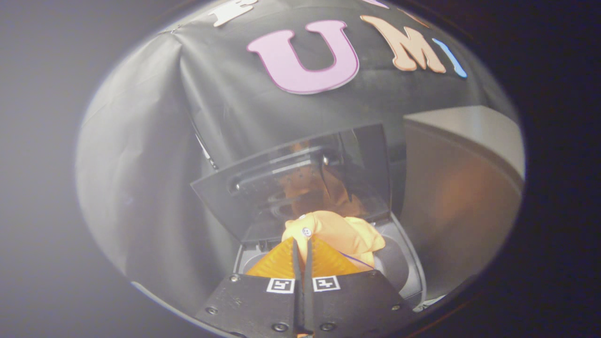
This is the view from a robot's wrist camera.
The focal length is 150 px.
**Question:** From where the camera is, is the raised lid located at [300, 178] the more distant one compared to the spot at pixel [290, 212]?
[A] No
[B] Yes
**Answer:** A

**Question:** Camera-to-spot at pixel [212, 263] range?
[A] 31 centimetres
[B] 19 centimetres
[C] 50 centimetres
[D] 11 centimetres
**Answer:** A

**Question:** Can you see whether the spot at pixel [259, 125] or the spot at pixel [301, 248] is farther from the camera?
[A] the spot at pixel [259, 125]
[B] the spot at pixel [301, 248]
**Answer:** A

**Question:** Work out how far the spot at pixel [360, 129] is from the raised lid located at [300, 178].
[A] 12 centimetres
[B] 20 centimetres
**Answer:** A

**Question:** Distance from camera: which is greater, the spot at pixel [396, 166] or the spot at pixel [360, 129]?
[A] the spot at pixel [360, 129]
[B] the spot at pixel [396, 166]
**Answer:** B

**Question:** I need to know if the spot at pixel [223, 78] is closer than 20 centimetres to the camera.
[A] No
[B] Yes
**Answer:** A

